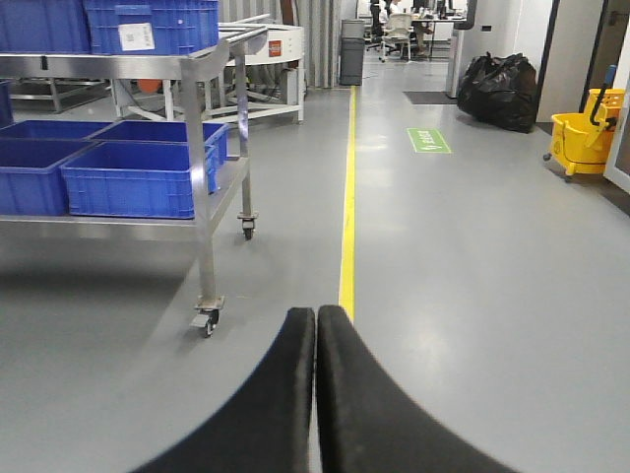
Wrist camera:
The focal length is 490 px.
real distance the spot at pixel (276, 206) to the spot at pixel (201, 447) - 9 feet
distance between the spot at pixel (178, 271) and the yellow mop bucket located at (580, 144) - 8 feet
